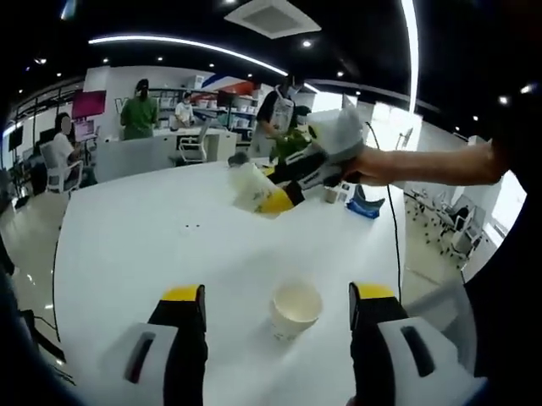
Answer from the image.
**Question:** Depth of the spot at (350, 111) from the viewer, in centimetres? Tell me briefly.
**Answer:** In this image, the depth of the spot at (350, 111) is roughly 19.8 cm.

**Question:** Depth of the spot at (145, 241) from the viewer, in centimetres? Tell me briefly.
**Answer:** In this image, the depth of the spot at (145, 241) is roughly 39.4 cm.

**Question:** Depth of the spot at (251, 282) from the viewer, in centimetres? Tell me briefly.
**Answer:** In this image, the depth of the spot at (251, 282) is roughly 37.4 cm.

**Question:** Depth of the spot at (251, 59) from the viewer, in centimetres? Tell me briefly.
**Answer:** In this image, the depth of the spot at (251, 59) is roughly 320.6 cm.

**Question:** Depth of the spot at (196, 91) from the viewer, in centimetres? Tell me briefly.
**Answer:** In this image, the depth of the spot at (196, 91) is roughly 420.6 cm.

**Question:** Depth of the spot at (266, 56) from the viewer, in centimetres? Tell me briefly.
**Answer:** In this image, the depth of the spot at (266, 56) is roughly 345.8 cm.

